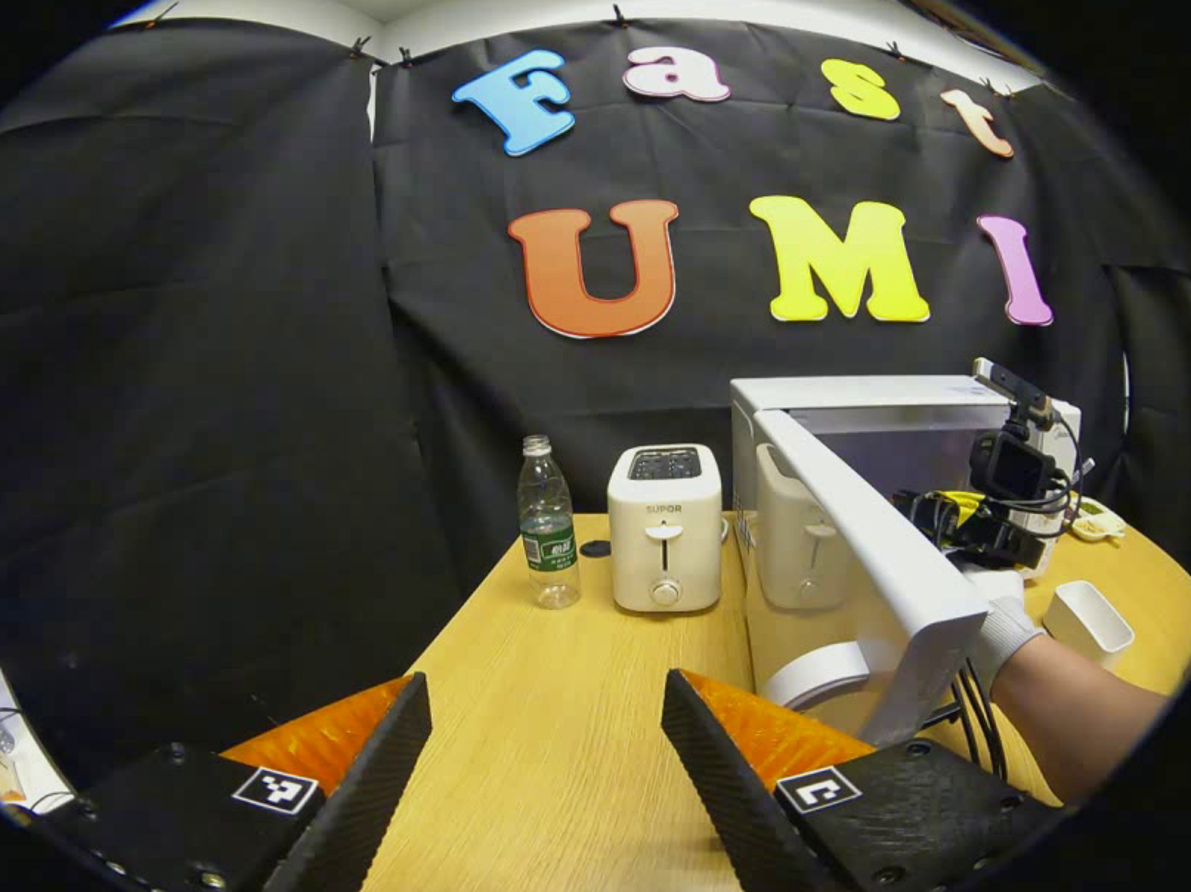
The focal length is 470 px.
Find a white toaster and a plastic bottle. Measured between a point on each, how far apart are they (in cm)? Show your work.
White toaster: pixel (664, 480), depth ≈ 48.7 cm
Plastic bottle: pixel (545, 514), depth ≈ 49.1 cm
Gap across the image ≈ 13.1 cm
Depth gap = 49.1 − 48.7 = 0.4 cm
Straight-line distance = √(gap across the image² + depth gap²) = √(13.1² + 0.4²) = 13.1 cm
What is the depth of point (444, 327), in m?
0.788
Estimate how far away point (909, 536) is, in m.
0.144
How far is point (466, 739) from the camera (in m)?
0.324
